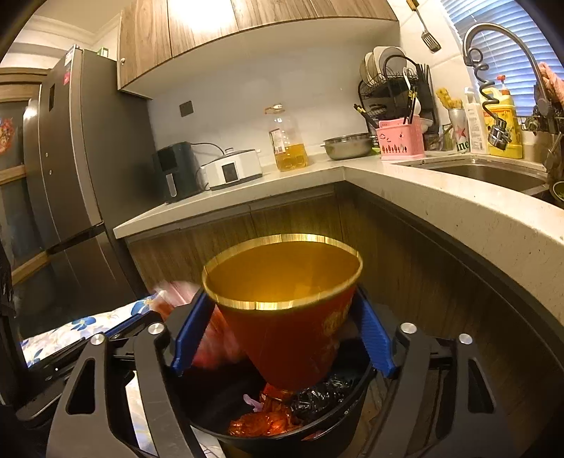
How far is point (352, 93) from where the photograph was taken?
106.2 cm

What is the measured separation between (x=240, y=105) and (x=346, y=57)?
28.57 inches

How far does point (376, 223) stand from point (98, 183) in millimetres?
1079

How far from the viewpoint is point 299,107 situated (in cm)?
110.9

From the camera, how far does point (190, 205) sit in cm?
73.0

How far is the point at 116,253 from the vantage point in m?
0.759

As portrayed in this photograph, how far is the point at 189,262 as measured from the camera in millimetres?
816

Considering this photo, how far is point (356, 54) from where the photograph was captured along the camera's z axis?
37.76 inches

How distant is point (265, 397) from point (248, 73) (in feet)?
4.701

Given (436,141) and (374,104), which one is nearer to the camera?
(436,141)

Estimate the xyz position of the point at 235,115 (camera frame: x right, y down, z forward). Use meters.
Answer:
(-0.264, -0.672, 1.129)

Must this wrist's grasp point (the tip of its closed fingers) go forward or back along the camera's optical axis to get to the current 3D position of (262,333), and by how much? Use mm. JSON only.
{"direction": "back", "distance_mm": 40}

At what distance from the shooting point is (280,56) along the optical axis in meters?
0.997

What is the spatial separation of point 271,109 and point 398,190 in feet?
2.810

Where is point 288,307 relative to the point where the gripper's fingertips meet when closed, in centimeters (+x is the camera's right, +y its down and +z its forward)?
(0.2, -0.7, -4.8)

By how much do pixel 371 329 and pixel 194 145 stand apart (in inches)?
53.08

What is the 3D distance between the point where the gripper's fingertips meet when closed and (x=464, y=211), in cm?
18.8

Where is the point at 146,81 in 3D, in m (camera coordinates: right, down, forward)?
(-0.742, -0.820, 0.819)

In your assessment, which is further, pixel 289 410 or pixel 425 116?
pixel 425 116

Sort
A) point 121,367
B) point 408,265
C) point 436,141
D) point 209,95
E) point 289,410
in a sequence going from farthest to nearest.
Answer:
point 209,95
point 436,141
point 408,265
point 289,410
point 121,367

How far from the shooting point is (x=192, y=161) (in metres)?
1.092

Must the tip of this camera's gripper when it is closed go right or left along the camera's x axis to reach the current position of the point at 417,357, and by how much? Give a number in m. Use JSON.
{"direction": "right", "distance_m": 0.050}

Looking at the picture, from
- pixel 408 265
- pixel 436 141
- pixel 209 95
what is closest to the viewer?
pixel 408 265

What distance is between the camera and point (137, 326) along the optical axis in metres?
0.118

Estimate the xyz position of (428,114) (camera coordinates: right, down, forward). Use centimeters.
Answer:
(68.2, -53.8, 73.0)

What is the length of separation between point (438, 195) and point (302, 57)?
1.273 metres

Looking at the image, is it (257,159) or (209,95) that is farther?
(209,95)
